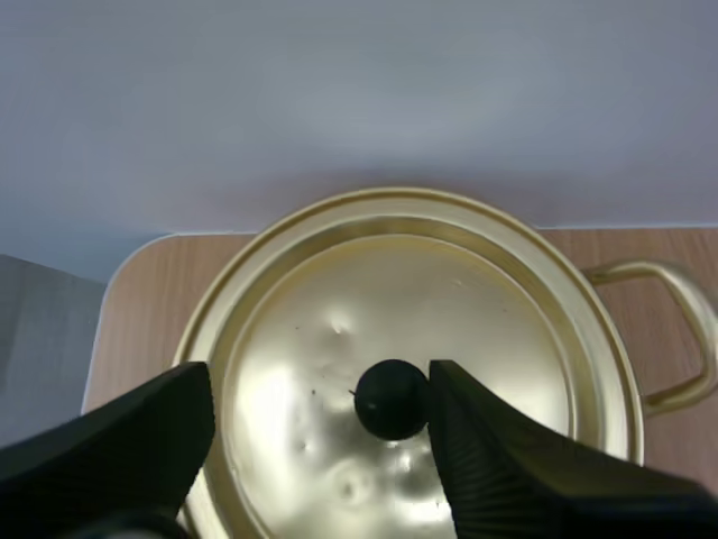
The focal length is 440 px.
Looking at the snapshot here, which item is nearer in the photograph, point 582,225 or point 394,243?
point 394,243

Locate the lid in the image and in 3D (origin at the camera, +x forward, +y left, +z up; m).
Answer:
[448,292], at (0.173, -0.032, -0.009)

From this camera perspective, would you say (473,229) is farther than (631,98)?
Yes

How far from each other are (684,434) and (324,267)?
19.3 cm

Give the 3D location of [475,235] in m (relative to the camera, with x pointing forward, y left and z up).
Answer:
(0.172, -0.043, 0.013)

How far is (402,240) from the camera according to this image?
18.0 cm

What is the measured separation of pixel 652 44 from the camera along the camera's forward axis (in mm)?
116

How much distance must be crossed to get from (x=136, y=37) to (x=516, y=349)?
15.8 cm

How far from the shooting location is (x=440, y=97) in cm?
14.0

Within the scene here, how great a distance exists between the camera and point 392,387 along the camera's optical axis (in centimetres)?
13.6

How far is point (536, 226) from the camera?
248 millimetres

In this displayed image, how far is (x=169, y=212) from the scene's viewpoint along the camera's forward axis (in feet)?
0.798

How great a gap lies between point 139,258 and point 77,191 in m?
0.068

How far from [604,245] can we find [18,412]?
1.304 metres

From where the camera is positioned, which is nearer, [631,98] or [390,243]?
[631,98]

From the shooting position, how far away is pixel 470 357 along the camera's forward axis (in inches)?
6.47

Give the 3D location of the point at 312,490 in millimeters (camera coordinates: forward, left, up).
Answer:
(159, 20, -81)

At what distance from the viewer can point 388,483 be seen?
6.10 inches
